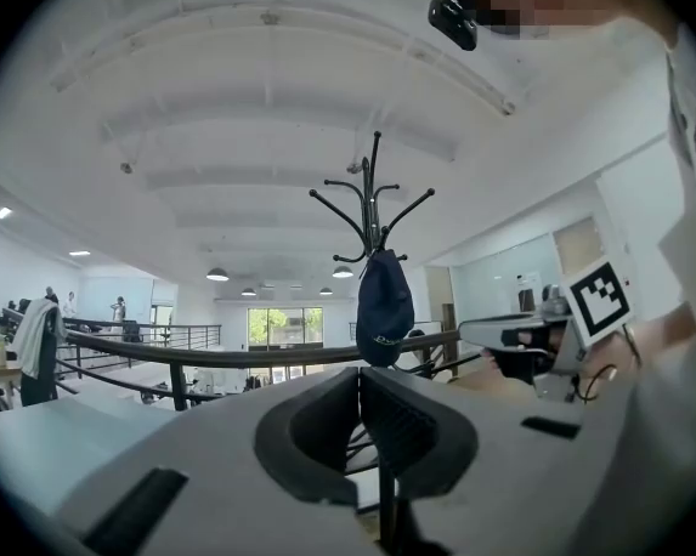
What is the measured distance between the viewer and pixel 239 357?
32.24 inches

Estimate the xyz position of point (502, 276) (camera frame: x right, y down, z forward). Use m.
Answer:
(3.671, -0.023, 3.566)

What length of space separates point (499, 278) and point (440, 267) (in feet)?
5.004

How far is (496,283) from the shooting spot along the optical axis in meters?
3.693

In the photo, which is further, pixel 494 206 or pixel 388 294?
pixel 494 206

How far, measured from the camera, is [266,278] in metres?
6.695

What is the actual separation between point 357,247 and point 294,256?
219.4cm

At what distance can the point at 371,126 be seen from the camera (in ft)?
7.199

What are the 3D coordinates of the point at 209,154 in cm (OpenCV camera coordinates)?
(-237.6, -207.3, 232.8)

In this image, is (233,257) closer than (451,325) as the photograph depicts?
No

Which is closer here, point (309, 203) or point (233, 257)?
point (309, 203)

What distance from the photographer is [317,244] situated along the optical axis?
5.614m

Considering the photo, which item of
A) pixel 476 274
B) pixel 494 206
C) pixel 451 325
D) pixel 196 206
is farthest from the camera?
pixel 476 274

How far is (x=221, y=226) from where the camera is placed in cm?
401.8

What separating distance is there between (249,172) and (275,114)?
54.42 inches

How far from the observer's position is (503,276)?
3.534 meters

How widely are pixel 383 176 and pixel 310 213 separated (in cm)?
195.6

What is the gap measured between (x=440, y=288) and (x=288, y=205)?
421.3 centimetres

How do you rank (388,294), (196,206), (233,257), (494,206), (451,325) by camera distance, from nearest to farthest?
(388,294), (494,206), (451,325), (196,206), (233,257)

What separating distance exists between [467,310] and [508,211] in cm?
321.3

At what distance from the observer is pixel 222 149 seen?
2307 millimetres

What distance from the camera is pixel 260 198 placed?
360.7 centimetres

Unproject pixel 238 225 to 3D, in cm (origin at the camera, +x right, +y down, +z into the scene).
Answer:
(-274.8, -131.0, 412.8)
